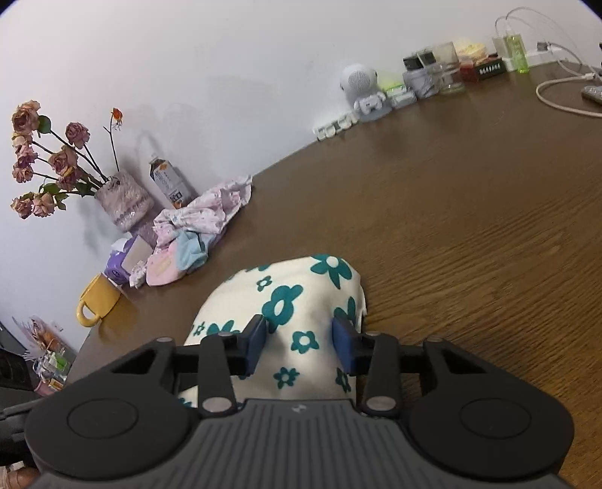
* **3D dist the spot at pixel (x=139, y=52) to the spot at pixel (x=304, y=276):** 76.5 centimetres
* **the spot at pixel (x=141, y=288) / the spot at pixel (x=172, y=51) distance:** 58.0 centimetres
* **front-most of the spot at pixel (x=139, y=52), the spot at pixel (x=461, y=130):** the spot at pixel (x=461, y=130)
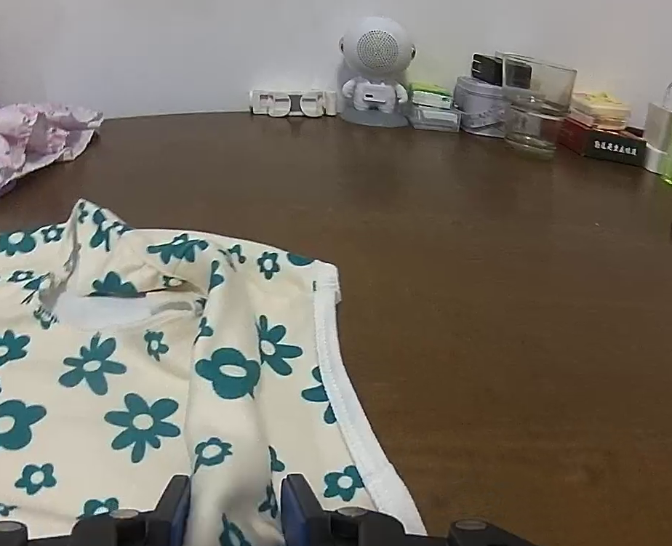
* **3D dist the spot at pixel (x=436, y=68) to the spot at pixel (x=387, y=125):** 12.6 centimetres
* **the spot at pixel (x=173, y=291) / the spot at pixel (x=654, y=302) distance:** 28.9 centimetres
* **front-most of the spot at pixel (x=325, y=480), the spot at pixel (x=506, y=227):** the spot at pixel (x=325, y=480)
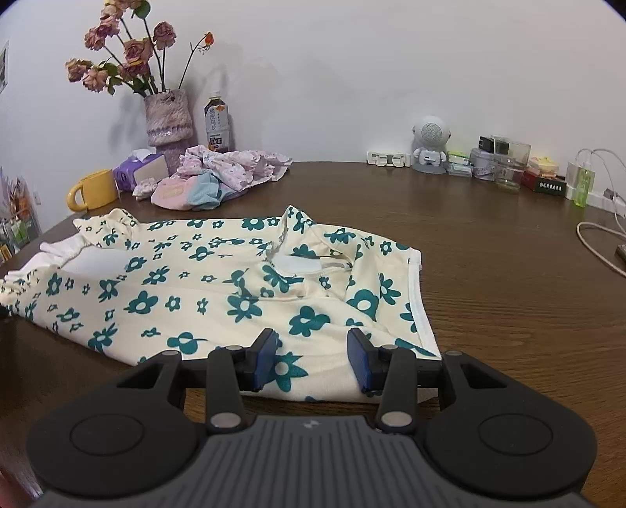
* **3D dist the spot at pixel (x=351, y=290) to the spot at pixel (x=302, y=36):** 66.9 centimetres
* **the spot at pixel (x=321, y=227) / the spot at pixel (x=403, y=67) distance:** 52.4 centimetres
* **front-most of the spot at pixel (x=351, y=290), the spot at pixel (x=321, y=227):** the spot at pixel (x=351, y=290)
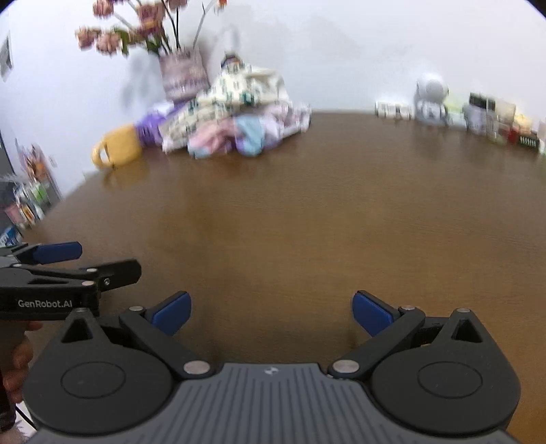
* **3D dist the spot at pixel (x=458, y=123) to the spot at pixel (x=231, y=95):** 55.2 centimetres
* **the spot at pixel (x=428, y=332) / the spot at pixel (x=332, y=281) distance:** 12.4 centimetres
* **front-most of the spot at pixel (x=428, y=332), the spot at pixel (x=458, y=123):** the spot at pixel (x=428, y=332)
